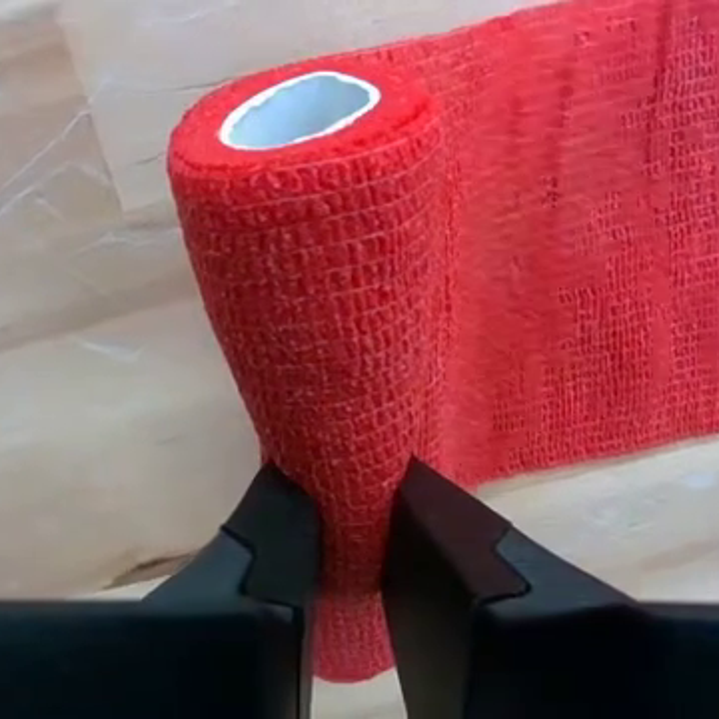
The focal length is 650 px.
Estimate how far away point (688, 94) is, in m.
0.127
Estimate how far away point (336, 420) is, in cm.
8.1
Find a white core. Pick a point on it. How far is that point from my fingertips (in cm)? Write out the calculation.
Where the fingertips would meet: pixel (350, 478), depth ≈ 11.0 cm
White core: pixel (304, 108), depth ≈ 8.4 cm
Forward = object depth - fingertip depth = 8.4 - 11.0 = -2.6 cm
Right of the fingertips ≈ -0.8 cm
Down from the fingertips ≈ -5.3 cm
Distance = √(forward² + right² + down²) = √((-2.6)² + (-0.8)² + (-5.3)²) = 6.0 cm
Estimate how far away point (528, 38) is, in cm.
12.6
